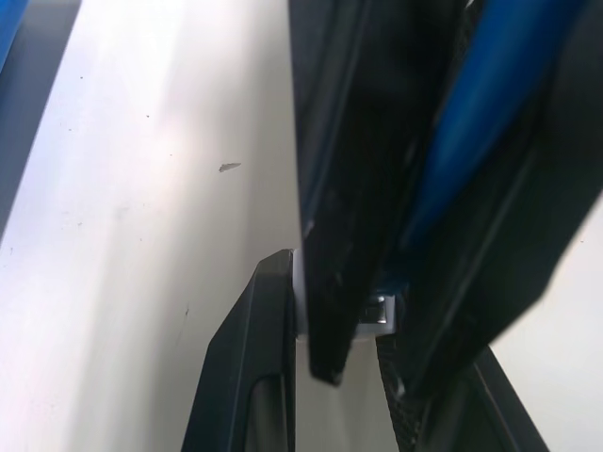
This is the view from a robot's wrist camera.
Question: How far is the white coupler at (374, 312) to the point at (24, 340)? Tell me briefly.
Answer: Roughly 9.8 cm.

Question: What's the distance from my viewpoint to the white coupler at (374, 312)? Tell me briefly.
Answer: Estimated at 7.6 cm.

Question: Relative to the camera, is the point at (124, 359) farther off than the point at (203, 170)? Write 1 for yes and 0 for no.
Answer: 0

